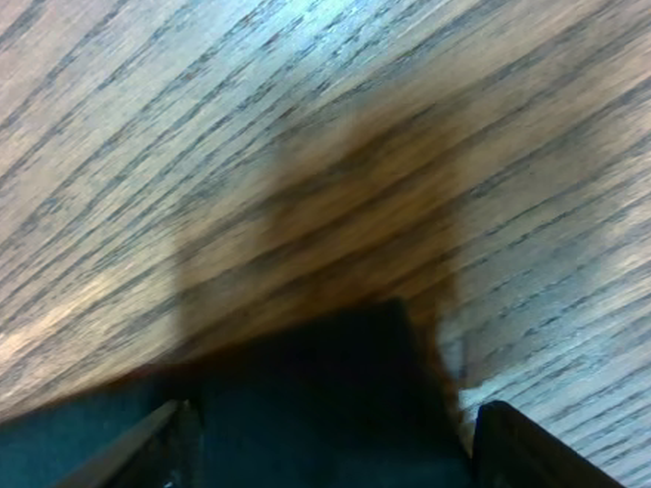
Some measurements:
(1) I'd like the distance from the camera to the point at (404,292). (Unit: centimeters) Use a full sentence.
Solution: In this image, the depth of the point at (404,292) is roughly 10.1 cm.
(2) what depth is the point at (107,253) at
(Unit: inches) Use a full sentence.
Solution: The point at (107,253) has a depth from the camera of 4.1 in.
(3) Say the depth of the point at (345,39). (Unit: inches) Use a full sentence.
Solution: The estimated depth of the point at (345,39) from the camera is 3.5 in.
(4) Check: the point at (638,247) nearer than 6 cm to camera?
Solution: No.
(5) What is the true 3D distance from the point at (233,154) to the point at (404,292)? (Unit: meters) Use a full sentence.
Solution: The point at (404,292) lies at a distance from the point at (233,154) of about 0.045 m.
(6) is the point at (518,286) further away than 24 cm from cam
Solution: No.
